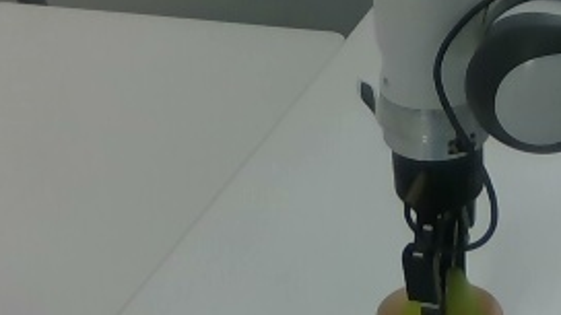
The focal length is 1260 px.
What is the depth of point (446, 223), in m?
1.035
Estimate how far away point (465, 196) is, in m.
1.005
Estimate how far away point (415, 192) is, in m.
1.004
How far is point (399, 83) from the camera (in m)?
0.941
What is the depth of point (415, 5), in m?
0.888
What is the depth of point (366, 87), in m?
1.022
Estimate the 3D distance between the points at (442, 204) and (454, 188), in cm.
1.7
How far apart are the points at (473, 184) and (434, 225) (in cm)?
4.6
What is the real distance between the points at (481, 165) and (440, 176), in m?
0.042
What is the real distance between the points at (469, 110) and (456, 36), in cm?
6.5
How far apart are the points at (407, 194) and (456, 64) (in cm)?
12.9
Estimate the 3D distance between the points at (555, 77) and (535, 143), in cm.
5.2
